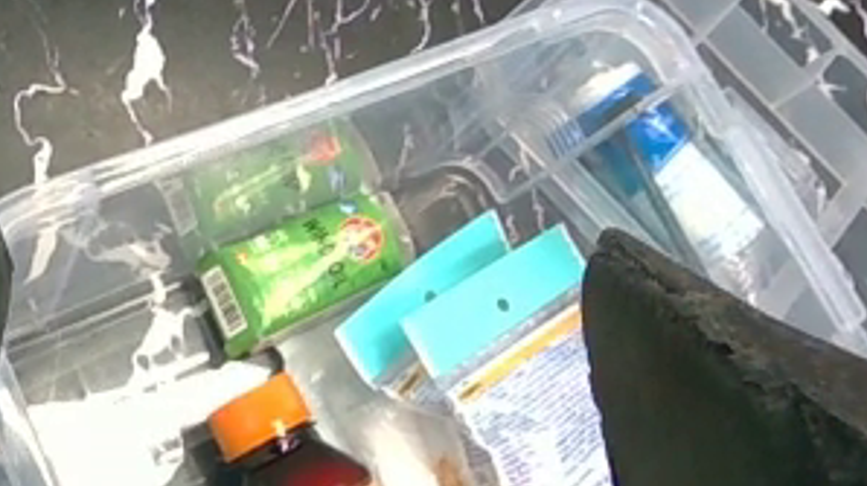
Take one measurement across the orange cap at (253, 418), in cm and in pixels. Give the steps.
True span ≈ 2.8 cm
Endpoints: (216, 438), (301, 393)
Span in the image = √((301 − 216)² + (438 − 393)²) = 96 px
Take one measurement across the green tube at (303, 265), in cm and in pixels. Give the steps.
True span ≈ 7.0 cm
Endpoints: (213, 311), (401, 217)
Span in the image = √((401 − 213)² + (311 − 217)²) = 210 px
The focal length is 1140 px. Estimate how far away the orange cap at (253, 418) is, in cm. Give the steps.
Depth = focal length × true span / span in the image = 1140 × 2.8 / 96 = 33.2 cm
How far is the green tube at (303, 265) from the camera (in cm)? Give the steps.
Depth = focal length × true span / span in the image = 1140 × 7.0 / 210 = 38.0 cm
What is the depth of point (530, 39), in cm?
31.1
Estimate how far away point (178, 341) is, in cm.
37.0
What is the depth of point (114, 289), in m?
0.365
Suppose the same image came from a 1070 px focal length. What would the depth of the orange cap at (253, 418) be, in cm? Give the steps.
Depth = focal length × true span / span in the image = 1070 × 2.8 / 96 = 31.2 cm
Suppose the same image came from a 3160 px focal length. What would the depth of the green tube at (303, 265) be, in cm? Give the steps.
Depth = focal length × true span / span in the image = 3160 × 7.0 / 210 = 105.3 cm
